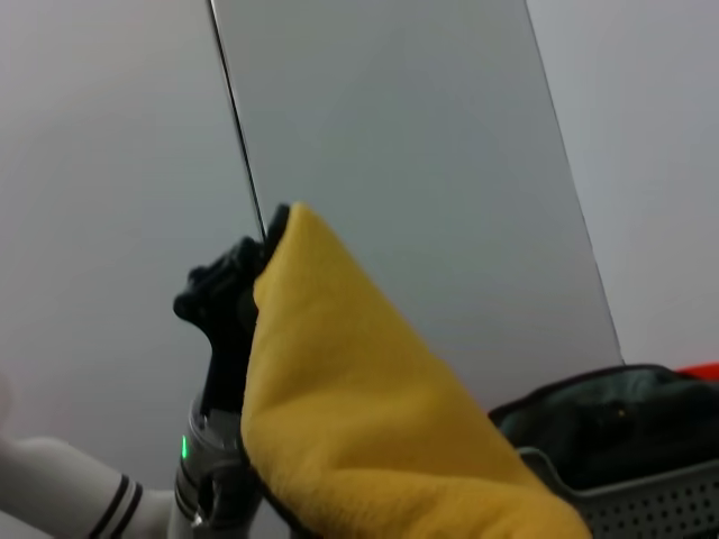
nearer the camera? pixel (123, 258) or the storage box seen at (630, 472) The storage box seen at (630, 472).
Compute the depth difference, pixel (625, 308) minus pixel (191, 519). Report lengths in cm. Approximately 41.2 centimetres.
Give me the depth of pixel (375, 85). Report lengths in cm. Approximately 84.7 centimetres.
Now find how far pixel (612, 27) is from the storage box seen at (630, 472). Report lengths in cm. Approximately 51.9 centimetres.
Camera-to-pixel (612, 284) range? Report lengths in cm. Approximately 84.2 centimetres.
